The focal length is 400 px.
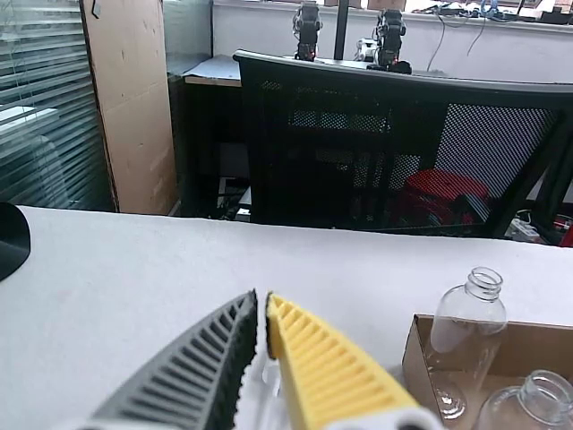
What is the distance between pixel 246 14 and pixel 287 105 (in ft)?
5.184

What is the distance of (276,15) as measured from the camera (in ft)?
6.806

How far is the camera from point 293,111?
76.5cm

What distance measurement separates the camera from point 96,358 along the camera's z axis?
35.4 cm

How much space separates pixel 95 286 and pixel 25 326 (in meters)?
0.074

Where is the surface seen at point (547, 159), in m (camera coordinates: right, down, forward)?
(0.454, -0.100, 0.709)

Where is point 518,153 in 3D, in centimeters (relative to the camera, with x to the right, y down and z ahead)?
(41.8, -11.4, 73.7)

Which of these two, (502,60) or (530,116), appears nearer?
(530,116)

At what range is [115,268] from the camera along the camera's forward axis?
0.470 meters

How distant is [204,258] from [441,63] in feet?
6.453

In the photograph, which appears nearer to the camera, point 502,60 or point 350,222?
point 350,222

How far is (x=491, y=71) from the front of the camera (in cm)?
203.5

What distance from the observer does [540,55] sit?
1.967 meters

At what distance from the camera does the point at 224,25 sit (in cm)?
211.5

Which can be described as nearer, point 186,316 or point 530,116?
point 186,316

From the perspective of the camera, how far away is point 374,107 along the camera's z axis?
0.737 metres

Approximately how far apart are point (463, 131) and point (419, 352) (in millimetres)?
525

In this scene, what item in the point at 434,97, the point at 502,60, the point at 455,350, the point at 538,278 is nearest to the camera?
the point at 455,350

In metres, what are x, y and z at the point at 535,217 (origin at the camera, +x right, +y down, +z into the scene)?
(1.069, 0.004, 1.752)

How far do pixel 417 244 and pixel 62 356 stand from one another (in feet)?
1.403

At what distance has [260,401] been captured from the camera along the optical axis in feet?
1.060

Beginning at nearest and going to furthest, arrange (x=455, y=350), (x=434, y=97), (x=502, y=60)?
1. (x=455, y=350)
2. (x=434, y=97)
3. (x=502, y=60)

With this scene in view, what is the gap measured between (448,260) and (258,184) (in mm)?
450
